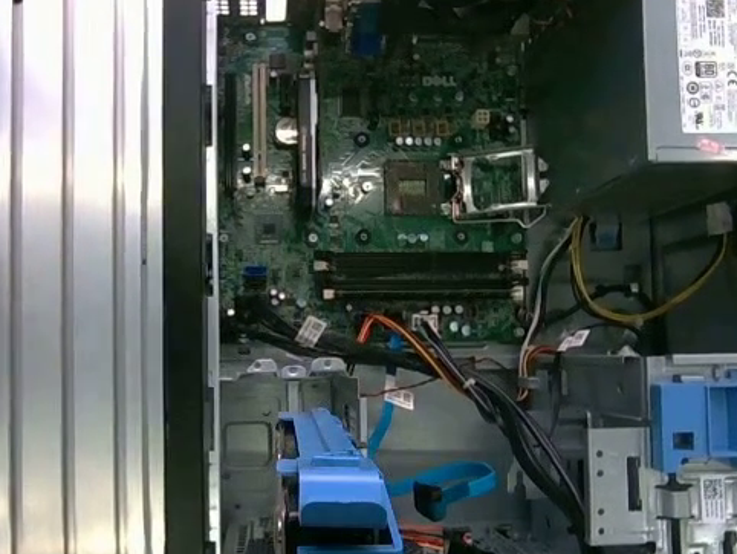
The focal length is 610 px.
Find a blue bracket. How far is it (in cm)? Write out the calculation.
Location: (727, 418)
Opposite edges: (715, 381), (718, 460)
Apparent span = √((718 − 715)² + (460 − 381)²) = 79 px
True span ≈ 4.1 cm
Distance = focal length × true span ÷ apparent span = 610 × 4.1 ÷ 79 = 31.7 cm
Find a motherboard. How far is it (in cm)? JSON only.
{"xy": [373, 153], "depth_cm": 46.3}
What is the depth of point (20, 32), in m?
0.479
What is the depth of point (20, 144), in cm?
47.4
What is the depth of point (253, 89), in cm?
45.1
